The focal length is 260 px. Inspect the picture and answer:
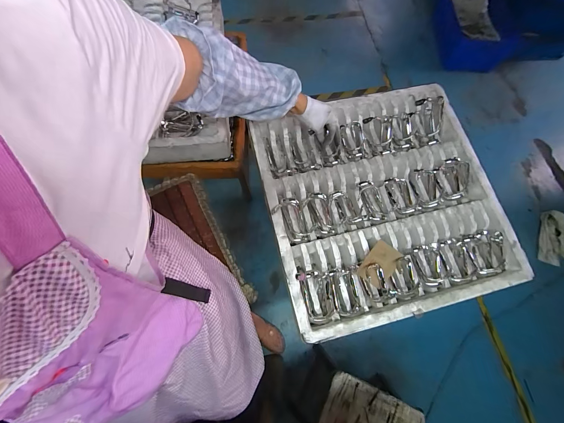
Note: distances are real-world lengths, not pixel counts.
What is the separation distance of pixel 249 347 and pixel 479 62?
223.2 centimetres

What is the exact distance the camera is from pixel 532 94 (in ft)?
5.92

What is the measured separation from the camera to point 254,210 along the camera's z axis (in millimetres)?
1334

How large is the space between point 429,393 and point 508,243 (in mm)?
756

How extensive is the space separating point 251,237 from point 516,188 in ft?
4.98

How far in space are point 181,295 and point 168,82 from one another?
0.31m

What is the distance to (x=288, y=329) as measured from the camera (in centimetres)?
119.2

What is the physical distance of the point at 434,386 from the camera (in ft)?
3.41

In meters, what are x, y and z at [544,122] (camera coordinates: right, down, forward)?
(1.728, -0.584, 1.713)

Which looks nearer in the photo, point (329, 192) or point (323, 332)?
point (323, 332)

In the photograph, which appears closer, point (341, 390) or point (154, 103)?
point (154, 103)

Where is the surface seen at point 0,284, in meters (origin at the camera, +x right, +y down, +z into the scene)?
(-0.181, 0.047, 0.168)

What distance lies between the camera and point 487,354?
1165mm

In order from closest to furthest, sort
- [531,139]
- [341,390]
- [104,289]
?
1. [104,289]
2. [341,390]
3. [531,139]

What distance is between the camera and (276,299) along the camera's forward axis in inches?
48.18

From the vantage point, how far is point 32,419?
33.2cm

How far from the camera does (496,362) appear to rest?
1.17 m

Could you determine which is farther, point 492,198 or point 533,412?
point 533,412

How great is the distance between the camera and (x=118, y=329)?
0.28 m

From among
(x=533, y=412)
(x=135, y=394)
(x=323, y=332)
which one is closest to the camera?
(x=135, y=394)

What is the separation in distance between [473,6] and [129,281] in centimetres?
269.9

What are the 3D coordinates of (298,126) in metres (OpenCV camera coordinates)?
(0.043, -0.219, 0.675)

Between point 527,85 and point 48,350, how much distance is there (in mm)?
2661
